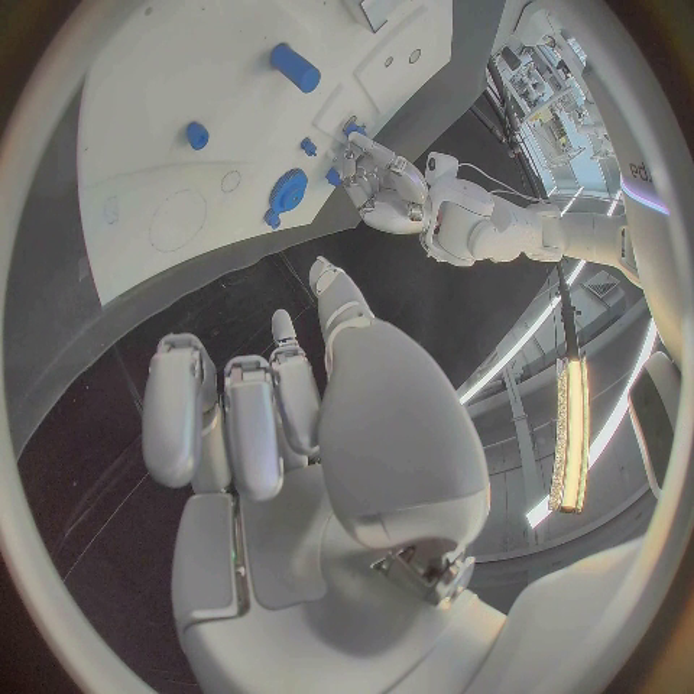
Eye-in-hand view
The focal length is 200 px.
direct distance the spot at (224, 207)–the spot at (418, 314) (cm): 105
line length the spot at (255, 239) to the spot at (172, 324) (cm): 61
straight-line distance the spot at (172, 260) to the spot at (263, 178) (cm): 13
the spot at (172, 324) depth estimate (cm): 60
farther from lens, the spot at (356, 140) or the spot at (418, 314): spot at (418, 314)
depth of the spot at (224, 207) (cm): 18
lens-to-spot at (263, 178) distance (cm): 19
